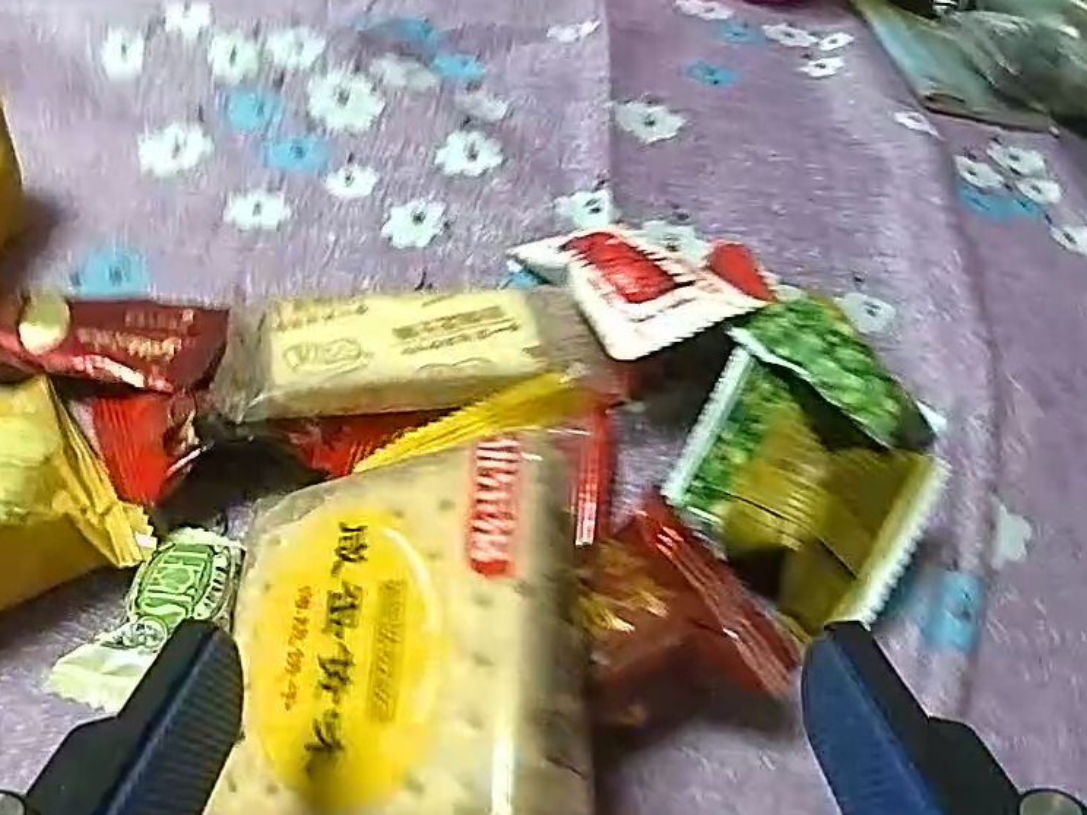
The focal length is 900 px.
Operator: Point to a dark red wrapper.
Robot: (95,338)
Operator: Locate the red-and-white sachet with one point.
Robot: (650,287)
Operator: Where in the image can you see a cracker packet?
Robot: (409,720)
